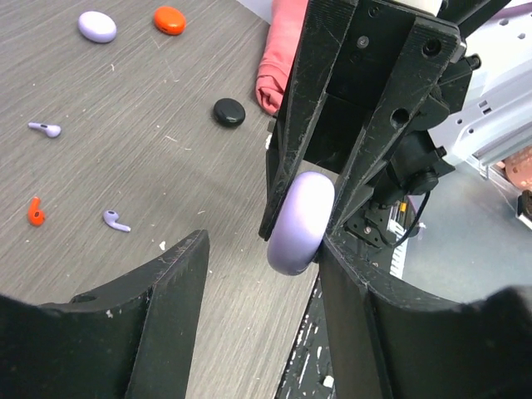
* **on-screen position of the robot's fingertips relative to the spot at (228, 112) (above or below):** Below
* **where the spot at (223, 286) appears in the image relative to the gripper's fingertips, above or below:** Below
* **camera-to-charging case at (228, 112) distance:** 48.2cm
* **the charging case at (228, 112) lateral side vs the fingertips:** Left
